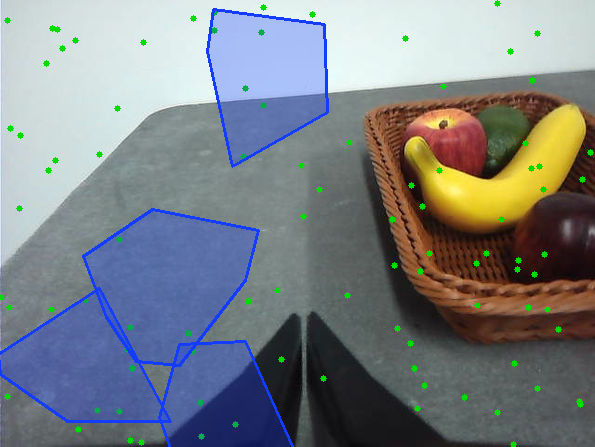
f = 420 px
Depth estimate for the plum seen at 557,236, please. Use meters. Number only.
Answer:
0.244
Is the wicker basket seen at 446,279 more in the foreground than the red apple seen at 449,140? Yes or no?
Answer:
Yes.
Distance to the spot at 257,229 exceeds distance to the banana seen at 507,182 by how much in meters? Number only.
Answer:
0.071
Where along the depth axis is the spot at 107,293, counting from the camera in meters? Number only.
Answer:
0.318
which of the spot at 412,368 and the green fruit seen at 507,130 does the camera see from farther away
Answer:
green fruit seen at 507,130
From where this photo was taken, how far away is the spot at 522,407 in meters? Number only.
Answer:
0.217
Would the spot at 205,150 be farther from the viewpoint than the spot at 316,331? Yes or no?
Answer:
Yes.
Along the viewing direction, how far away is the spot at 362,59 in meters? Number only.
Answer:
0.673
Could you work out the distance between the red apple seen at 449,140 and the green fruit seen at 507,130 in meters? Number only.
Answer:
0.071
